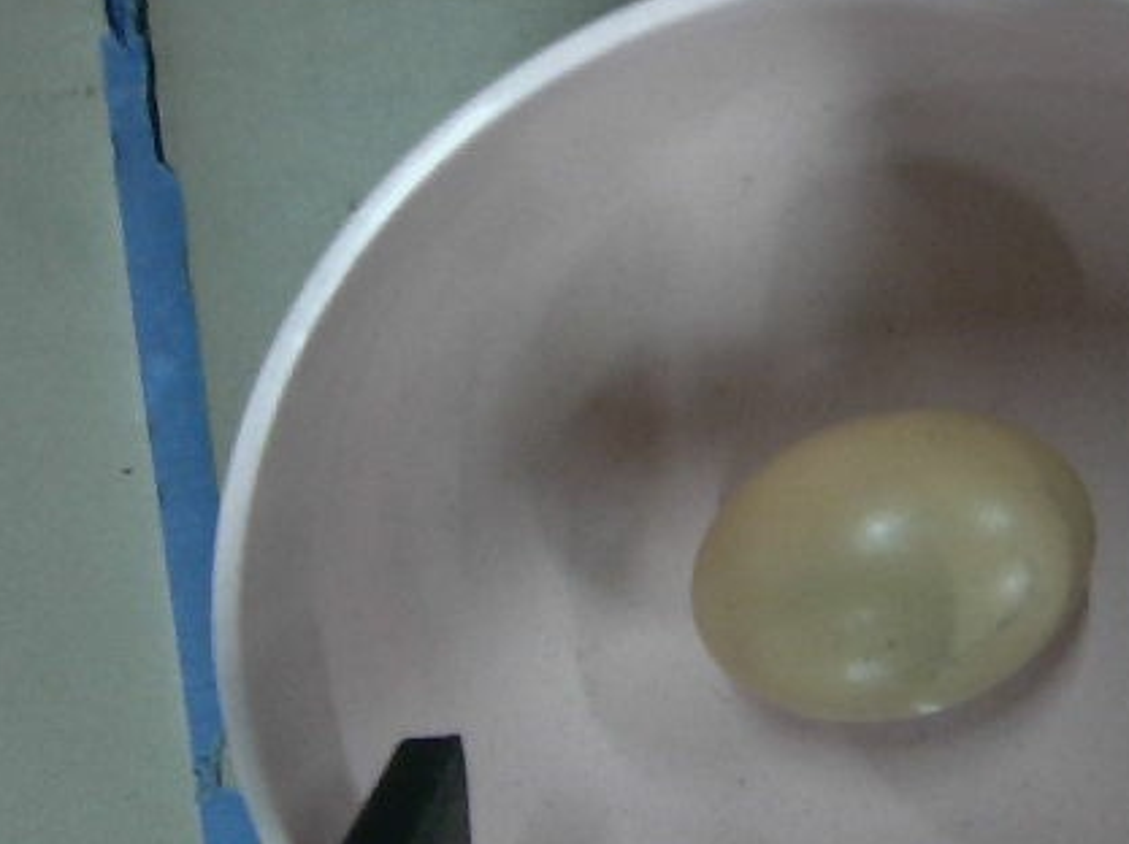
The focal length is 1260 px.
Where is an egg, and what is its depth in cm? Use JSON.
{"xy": [902, 555], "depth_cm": 16.8}
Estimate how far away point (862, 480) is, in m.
0.17
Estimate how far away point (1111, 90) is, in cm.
14.8
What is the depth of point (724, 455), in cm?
19.8
